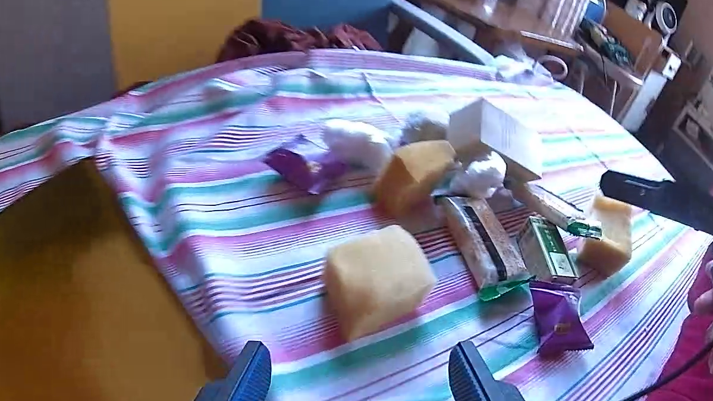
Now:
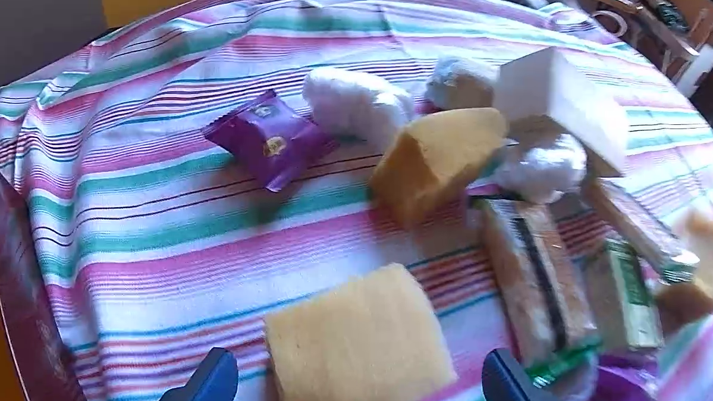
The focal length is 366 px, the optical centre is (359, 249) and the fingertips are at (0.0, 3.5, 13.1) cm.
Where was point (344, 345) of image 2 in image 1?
[376, 264]
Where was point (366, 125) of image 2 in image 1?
[365, 156]
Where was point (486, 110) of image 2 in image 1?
[442, 142]
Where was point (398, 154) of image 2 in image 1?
[391, 168]
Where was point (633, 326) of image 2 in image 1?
[553, 265]
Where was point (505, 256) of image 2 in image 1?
[460, 228]
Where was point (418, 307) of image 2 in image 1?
[414, 247]
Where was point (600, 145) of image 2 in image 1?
[521, 159]
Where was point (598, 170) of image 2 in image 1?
[523, 176]
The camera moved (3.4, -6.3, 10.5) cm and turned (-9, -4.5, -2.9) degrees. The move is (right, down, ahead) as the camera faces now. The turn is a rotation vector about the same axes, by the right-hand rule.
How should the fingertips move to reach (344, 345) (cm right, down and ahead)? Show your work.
Same point in image 1: (376, 264)
Lens distortion: small
Without the rotation = (376, 264) rotated by (9, 4.5, 2.9) degrees = (406, 208)
Disparity in y = 208 - 345 = -137 px
Pixels from centre = 208 - 249 = -41 px
Depth = (focal length * move down - pixels from centre * move ahead) / disparity = (366 * (-6.3) - (-41) * 10.5) / (-137) = (-2305.8 - (-430.5)) / (-137) = -1875.3 / (-137) = 13.7 cm
Right of the camera = (x - centre x) * depth / focal length = (344 - 359) * 13.7 / 366 = -0.6 cm
Down from the camera = (y - centre y) * depth / focal length = (345 - 249) * 13.7 / 366 = 3.6 cm
Offset = (right, down, depth) - fingertips = (-0.6, 3.6, 13.7) - (0.0, 3.5, 13.1) = (-0.6, 0.1, 0.6) cm
Between the fingers? maybe
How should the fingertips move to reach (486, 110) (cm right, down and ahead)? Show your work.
Same point in image 1: (442, 142)
Lens distortion: too large to triangulate
Depth: about 18.1 cm
Right of the camera: about 7.0 cm
Down from the camera: about -7.6 cm
Offset = (right, down, depth) - fingertips = (7.0, -7.6, 18.1) - (0.0, 3.5, 13.1) = (7.0, -11.1, 5.0) cm
Between the fingers? no
